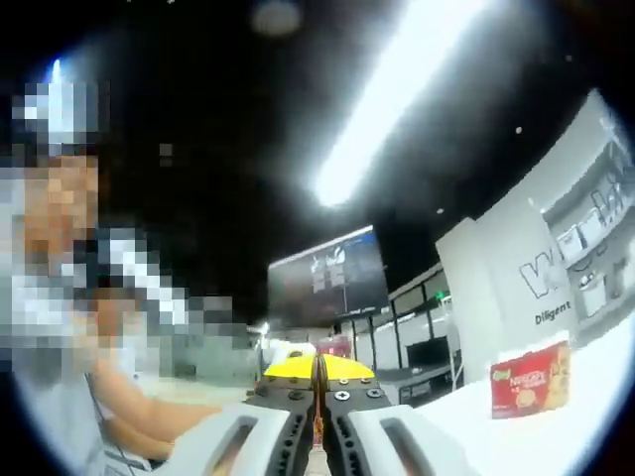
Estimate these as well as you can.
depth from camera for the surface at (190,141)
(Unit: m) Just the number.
1.52
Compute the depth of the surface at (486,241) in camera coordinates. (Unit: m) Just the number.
2.19
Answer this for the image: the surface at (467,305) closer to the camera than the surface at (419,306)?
Yes.
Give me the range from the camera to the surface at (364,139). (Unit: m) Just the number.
1.46
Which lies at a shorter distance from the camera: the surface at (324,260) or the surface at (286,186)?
surface at (324,260)
